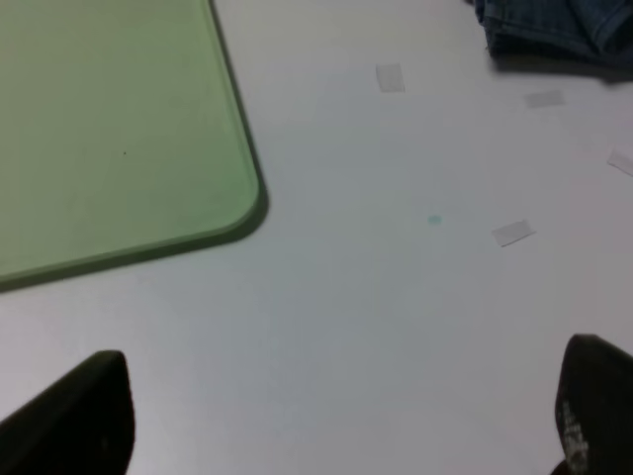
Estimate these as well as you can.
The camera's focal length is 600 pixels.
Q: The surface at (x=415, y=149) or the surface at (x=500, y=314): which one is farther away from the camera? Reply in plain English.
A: That would be the surface at (x=415, y=149).
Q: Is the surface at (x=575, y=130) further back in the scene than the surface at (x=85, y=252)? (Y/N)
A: Y
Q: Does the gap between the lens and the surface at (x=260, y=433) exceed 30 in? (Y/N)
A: N
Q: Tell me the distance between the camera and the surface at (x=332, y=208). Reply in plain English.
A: I'd say 16.1 in.
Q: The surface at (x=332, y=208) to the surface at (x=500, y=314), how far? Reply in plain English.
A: Best guess: 5.0 in.
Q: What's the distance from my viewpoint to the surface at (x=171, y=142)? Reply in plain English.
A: Close to 16.7 in.
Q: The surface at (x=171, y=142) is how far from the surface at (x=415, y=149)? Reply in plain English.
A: My estimate is 6.9 in.
